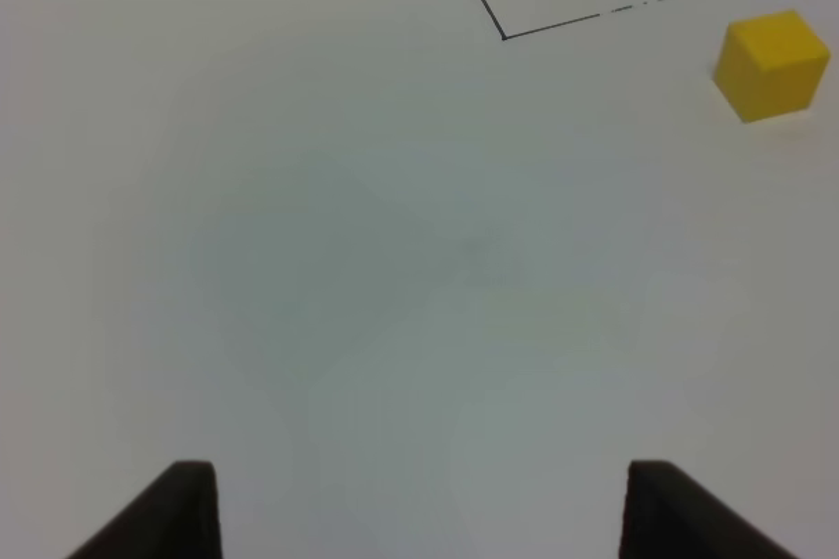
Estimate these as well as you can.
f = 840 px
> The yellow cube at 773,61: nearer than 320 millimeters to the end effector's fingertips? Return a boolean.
False
